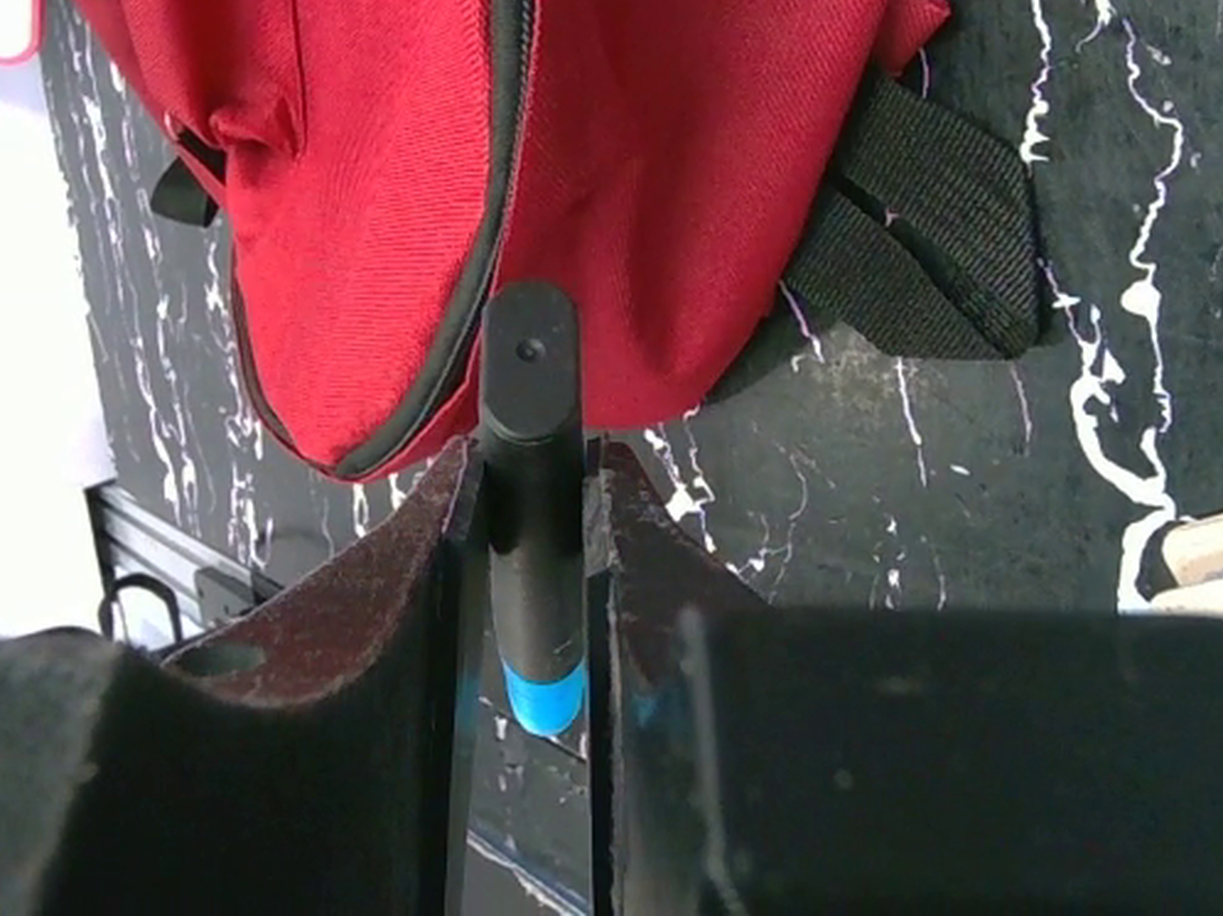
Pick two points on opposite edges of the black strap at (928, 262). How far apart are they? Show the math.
True size ~ 5.4 cm
Edges: (892, 355), (981, 128)
Apparent size = sqrt((981 - 892)**2 + (355 - 128)**2) = 244 px
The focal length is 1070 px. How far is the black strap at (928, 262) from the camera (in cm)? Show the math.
Depth = focal length * true size / apparent size = 1070 * 5.4 / 244 = 23.7 cm
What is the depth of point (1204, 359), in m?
0.20
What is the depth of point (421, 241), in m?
0.21
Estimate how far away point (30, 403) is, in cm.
77.6
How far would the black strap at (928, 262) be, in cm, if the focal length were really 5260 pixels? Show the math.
Depth = focal length * true size / apparent size = 5260 * 5.4 / 244 = 116.4 cm
